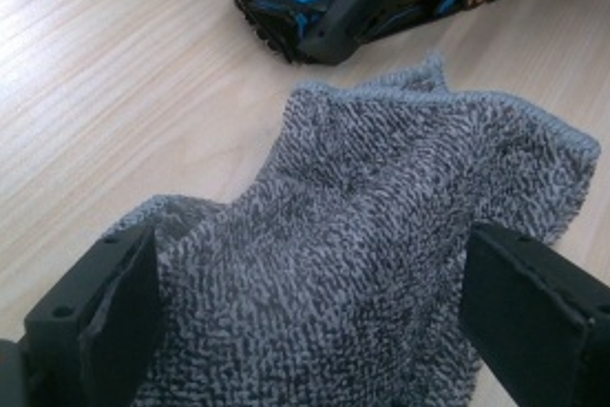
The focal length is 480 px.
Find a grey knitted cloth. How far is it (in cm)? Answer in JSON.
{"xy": [308, 385], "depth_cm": 10.7}
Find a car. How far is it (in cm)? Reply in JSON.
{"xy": [321, 7], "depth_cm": 19.2}
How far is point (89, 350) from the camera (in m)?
0.07
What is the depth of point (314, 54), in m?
0.20
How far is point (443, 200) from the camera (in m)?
0.12
